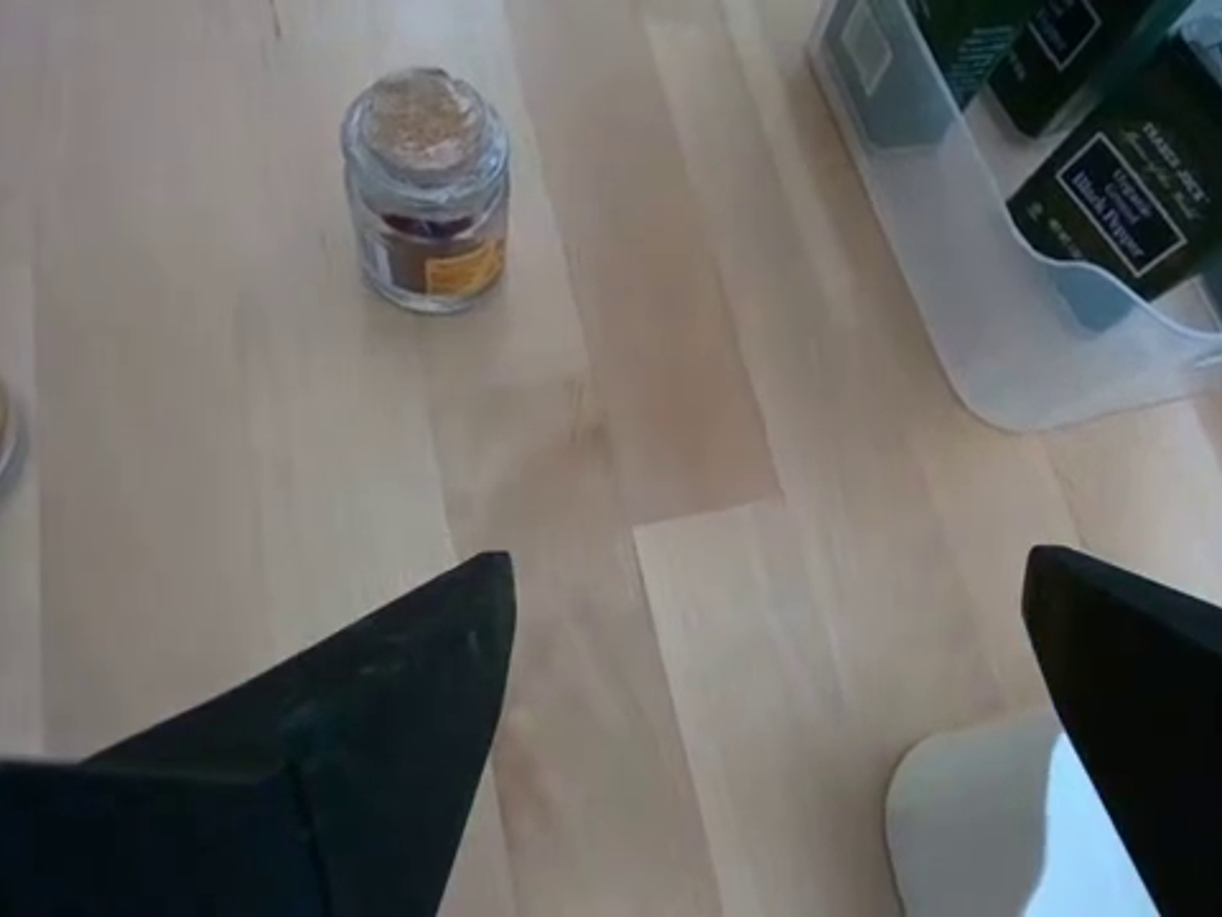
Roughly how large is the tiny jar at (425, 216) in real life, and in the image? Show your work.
True span ~ 6.3 cm
Edge pixels: (425, 70), (425, 312)
Span in pixels = 312 - 70 = 242 px
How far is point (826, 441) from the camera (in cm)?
25.4
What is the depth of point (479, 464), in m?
0.226
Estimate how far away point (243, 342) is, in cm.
22.3
